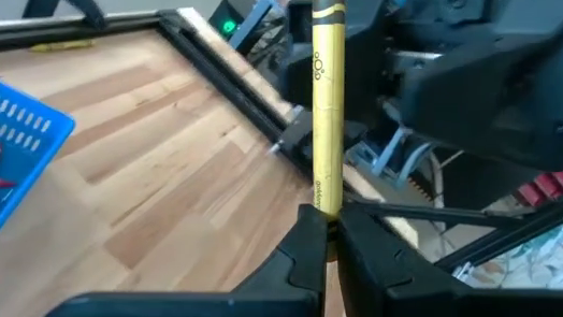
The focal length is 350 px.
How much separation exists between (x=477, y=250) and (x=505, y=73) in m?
0.657

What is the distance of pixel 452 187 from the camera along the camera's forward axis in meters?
3.926

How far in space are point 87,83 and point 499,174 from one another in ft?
13.140

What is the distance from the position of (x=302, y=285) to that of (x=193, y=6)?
3.263 m

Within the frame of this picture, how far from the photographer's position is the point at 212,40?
0.767 metres

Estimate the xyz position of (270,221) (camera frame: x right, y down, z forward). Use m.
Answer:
(-0.017, 0.096, 0.528)

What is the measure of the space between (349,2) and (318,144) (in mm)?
89

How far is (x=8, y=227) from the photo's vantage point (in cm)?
30.4

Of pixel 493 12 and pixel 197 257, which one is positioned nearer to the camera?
pixel 493 12

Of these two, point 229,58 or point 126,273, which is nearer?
point 126,273

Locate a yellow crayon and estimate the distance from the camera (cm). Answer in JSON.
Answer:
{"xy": [326, 106], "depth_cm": 9.3}

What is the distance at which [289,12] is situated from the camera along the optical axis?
7.28 inches

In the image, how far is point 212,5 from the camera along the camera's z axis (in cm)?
324.4

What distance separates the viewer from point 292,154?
66.7 cm

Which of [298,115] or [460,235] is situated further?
[460,235]

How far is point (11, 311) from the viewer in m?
0.271

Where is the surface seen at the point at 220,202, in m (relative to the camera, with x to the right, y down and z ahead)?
(-0.083, 0.061, 0.486)

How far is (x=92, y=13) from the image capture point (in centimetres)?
50.2
